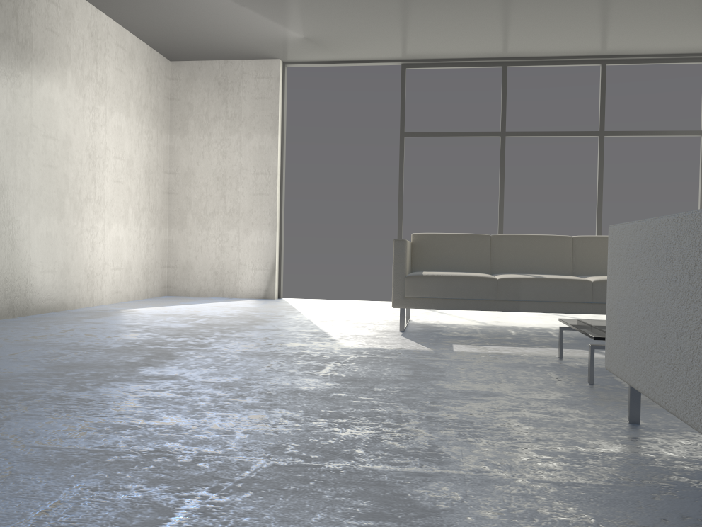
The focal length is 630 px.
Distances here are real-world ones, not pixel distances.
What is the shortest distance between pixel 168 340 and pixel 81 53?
9.55 ft

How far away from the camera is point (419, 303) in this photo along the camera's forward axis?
398 cm

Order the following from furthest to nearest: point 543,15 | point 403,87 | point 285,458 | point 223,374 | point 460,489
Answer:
point 403,87
point 543,15
point 223,374
point 285,458
point 460,489

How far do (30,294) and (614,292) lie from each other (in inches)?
160

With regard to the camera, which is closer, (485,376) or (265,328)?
(485,376)

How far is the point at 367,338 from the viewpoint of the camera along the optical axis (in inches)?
143

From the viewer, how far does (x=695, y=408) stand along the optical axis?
122cm

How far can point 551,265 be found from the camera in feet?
14.5

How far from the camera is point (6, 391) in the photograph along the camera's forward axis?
2127mm

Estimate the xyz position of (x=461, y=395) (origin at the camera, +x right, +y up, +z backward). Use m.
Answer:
(0.39, -0.46, -2.21)

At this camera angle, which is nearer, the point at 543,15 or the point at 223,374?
the point at 223,374

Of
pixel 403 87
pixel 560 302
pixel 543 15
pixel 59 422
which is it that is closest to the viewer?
pixel 59 422

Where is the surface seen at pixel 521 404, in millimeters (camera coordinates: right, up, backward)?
(570, -470, -2099)

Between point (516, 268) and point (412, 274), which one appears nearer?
point (412, 274)

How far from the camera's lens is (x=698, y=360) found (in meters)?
1.22

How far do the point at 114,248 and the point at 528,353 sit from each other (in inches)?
155

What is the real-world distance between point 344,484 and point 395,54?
18.4 ft

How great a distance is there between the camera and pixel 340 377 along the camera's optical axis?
8.13 ft

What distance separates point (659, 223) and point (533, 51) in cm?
516

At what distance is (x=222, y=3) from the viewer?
5093 millimetres

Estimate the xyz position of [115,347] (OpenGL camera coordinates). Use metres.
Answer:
(-1.17, -0.42, -3.13)

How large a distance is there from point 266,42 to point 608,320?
5.00m

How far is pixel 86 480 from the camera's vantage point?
1.32 m
